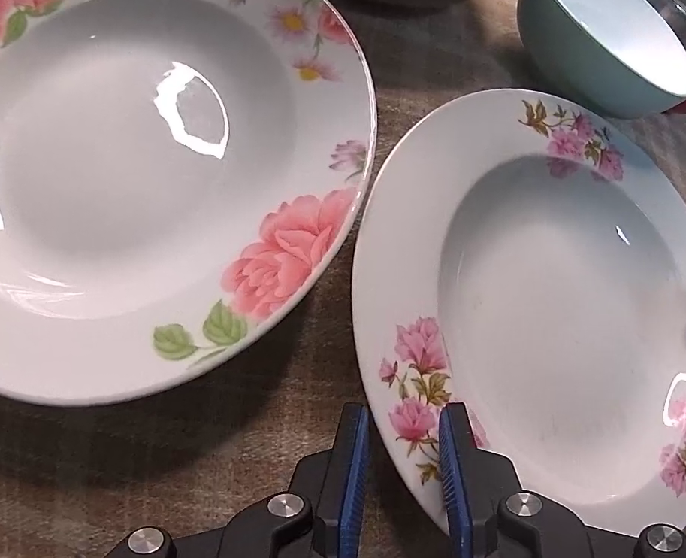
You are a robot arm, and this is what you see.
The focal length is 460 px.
### I'm trying to tell which is farther from the camera, pixel (71, 332) or pixel (76, 233).
pixel (76, 233)

### How distant is pixel (193, 56) from pixel (466, 7), in meters?
0.161 m

### I'd like the distance from the camera to pixel (193, 56). [meters]
0.160 m

### In terms of depth, which comes first from the camera: pixel (466, 7) or pixel (669, 183)?
pixel (669, 183)

### please estimate depth for pixel (310, 430)
[meters]
0.140 m

### What is the Euclidean distance between pixel (310, 430) and pixel (76, 233), in meters?
0.100 m

### Tell me the distance from the camera to pixel (255, 128). [meters]
0.155 m

